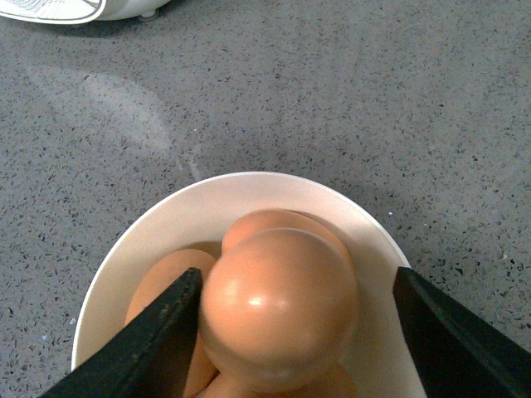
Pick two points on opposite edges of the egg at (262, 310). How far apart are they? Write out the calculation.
Real span ≈ 4.5 cm
Edges: (200, 310), (357, 310)
Span in the image = 357 - 200 = 157 px
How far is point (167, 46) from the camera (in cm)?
25.4
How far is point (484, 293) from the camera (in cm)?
14.8
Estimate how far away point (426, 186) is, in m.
0.18
